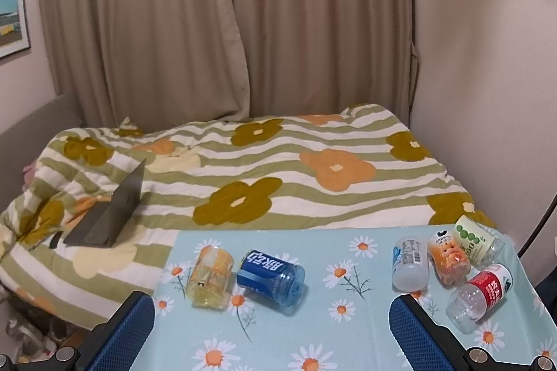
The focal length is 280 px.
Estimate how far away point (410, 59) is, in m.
1.263
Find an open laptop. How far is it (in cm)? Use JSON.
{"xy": [111, 214], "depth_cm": 73.4}
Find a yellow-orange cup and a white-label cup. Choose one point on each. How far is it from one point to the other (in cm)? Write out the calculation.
Yellow-orange cup: at (210, 278), depth ≈ 39.4 cm
White-label cup: at (410, 263), depth ≈ 38.1 cm
Offset in the image plane ≈ 29.8 cm
Depth offset = 39.4 − 38.1 = 1.3 cm
Straight-line distance = √(offset in the image plane² + depth offset²) = √(29.8² + 1.3²) = 29.8 cm
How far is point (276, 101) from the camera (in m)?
1.559
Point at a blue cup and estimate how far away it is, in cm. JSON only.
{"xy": [270, 280], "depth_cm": 38.4}
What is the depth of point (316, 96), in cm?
154.5
